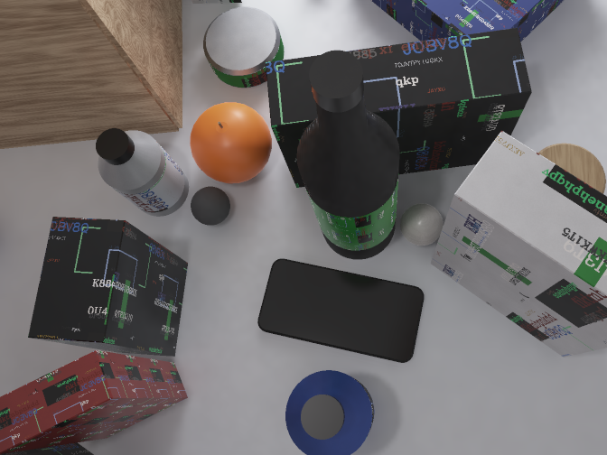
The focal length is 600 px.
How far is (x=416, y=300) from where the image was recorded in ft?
1.917

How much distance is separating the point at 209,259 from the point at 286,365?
0.445 ft

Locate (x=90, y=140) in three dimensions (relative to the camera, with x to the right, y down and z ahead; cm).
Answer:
(-23.6, -9.7, 68.7)

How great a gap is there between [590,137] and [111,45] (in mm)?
473

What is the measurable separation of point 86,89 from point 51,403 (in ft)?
0.960

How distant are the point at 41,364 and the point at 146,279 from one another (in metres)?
0.185

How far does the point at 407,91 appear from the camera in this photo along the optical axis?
48.9cm

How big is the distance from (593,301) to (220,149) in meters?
0.356

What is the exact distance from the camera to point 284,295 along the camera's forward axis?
1.977 ft

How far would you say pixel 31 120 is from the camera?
0.636m

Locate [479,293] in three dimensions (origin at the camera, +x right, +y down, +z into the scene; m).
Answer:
(0.168, 0.064, 0.570)

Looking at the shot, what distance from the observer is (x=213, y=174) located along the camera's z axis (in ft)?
1.985

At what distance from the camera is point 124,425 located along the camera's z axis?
573mm

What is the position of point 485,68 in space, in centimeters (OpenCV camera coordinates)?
(14.9, -13.0, 48.6)

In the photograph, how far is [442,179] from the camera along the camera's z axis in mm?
622

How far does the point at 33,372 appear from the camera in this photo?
62.3 centimetres

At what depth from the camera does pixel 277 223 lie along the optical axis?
63.2 centimetres
